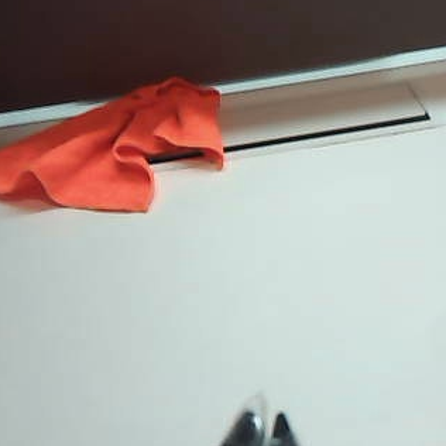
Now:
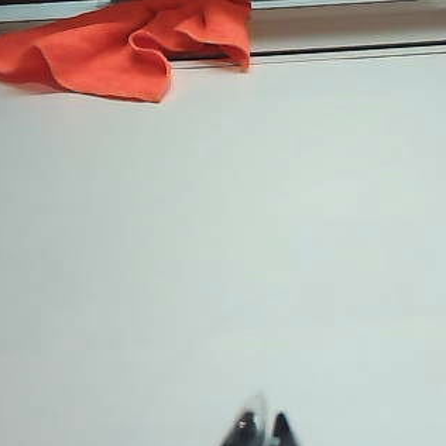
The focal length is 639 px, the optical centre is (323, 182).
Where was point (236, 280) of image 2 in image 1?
[230, 397]
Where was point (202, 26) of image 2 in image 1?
[177, 126]
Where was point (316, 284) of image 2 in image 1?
[298, 395]
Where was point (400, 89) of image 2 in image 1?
[360, 178]
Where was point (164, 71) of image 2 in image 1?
[147, 177]
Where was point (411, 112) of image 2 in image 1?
[371, 203]
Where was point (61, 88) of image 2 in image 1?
[55, 203]
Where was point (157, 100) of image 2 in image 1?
[144, 210]
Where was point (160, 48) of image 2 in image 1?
[141, 154]
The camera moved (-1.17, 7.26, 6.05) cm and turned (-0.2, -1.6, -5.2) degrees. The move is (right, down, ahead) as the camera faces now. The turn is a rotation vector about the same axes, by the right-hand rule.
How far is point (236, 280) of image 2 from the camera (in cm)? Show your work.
Same point in image 1: (230, 397)
Lens distortion: small
With the camera's turn undone = (230, 397) rotated by (0.2, 1.6, 5.2) degrees = (229, 385)
Shift in y = 385 - 280 = 105 px
Pixels from centre = 385 - 182 = 203 px
Depth = (focal length * move down - pixels from centre * move ahead) / shift = (639 * 7.26 - 203 * 6.05) / 105 = (4639.14 - 1228.15) / 105 = 3410.99 / 105 = 32.5 cm
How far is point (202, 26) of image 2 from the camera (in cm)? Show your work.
Same point in image 1: (177, 126)
Lens distortion: small
With the camera's turn undone = (177, 126) rotated by (0.2, 1.6, 5.2) degrees = (201, 112)
Shift in y = 112 - 26 = 86 px
Pixels from centre = 112 - 182 = -70 px
Depth = (focal length * move down - pixels from centre * move ahead) / shift = (639 * 7.26 - (-70) * 6.05) / 86 = (4639.14 - (-423.5)) / 86 = 5062.64 / 86 = 58.9 cm
